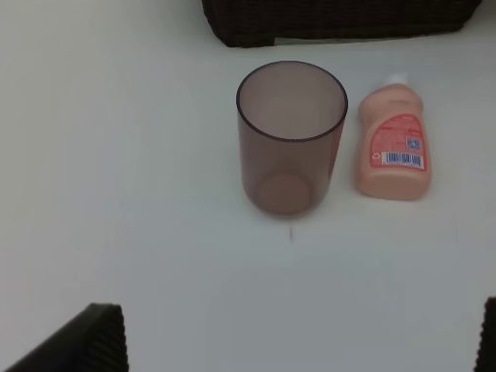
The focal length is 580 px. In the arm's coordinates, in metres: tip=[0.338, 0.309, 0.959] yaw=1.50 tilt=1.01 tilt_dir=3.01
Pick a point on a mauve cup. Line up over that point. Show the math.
Mauve cup: pixel (291, 134)
Spot straight below the gripper: below the picture
Gap right in the picture ≈ 0.017 m
Gap up in the picture ≈ 0.186 m
Picture right, in the arm's axes = (cos(yaw), sin(yaw)) = (cos(1.50), sin(1.50)) = (0.071, 0.997)
Picture up, in the arm's axes = (-sin(yaw), cos(yaw)) = (-0.997, 0.071)
Move = gap right × picture right + gap up × picture up = 0.017 × (0.071, 0.997) + 0.186 × (-0.997, 0.071) = (-0.184, 0.030) m
Target = tip + move = (0.338, 0.309) + (-0.184, 0.030) = (0.154, 0.339) m
Length of the move = √((-0.184)² + 0.030²) = 0.186 m
Lined up already (within 0.02 m)? 0.186 ≥ 0.02, so no
